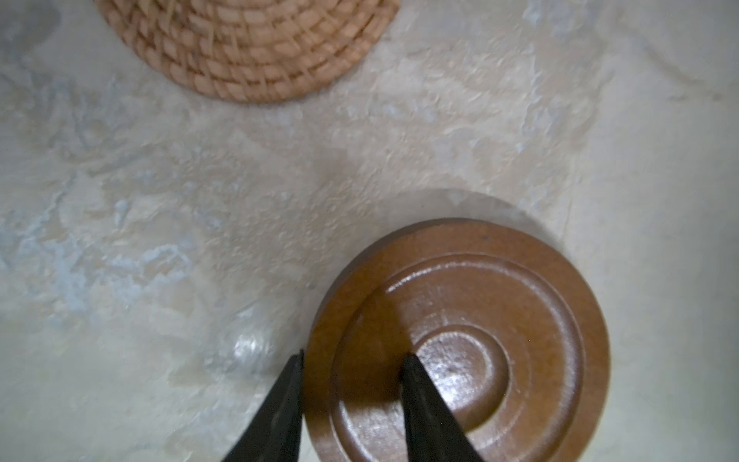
Input: Where along the depth axis is the brown coaster at pixel (499, 320), counting from the camera in inches? Format: JSON
Output: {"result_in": 3.5}
Input: Checking: how far is the surface at (347, 288) from my camera right now in inches? Format: JSON
Output: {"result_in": 3.4}
Input: Can you tell how far the surface at (647, 262) is from the camera in inches? Format: JSON
Output: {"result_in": 3.9}
Input: So how far away from us is the surface at (400, 213) in this picture in inches? Format: JSON
Output: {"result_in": 3.7}
Input: In three-dimensional space, how far apart are the surface at (400, 213) and the brown coaster at pixel (499, 320) in inches? Format: JSON
Output: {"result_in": 1.9}
Input: What depth would a depth sensor at the camera report for the surface at (209, 228) in inches? Format: JSON
Output: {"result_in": 3.6}
Input: Give the depth of the surface at (370, 117) relative to the camera. Give it in inches. Format: JSON
Output: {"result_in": 3.5}
Input: Does the surface at (644, 214) lie beyond 2 in of the camera? Format: JSON
Output: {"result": true}
